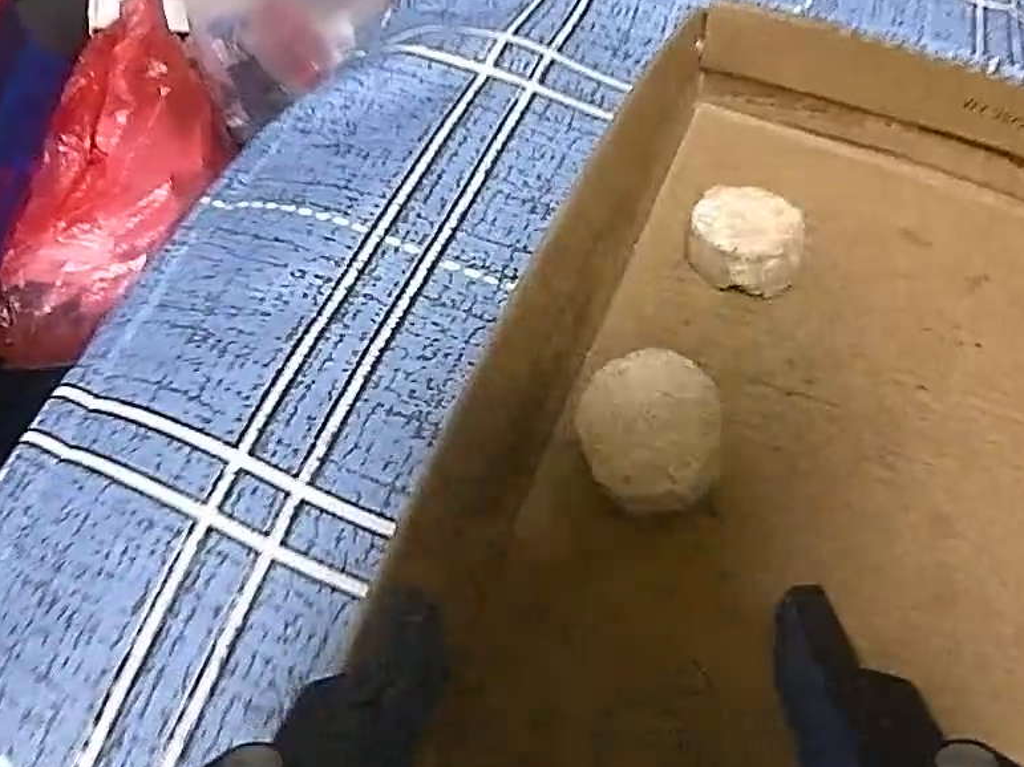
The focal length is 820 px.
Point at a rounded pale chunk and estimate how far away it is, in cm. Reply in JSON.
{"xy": [651, 433], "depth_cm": 15.6}
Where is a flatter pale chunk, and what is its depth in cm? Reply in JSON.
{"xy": [744, 239], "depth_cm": 19.0}
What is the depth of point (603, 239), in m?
0.190
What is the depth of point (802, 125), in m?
0.237
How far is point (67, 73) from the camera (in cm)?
48.8
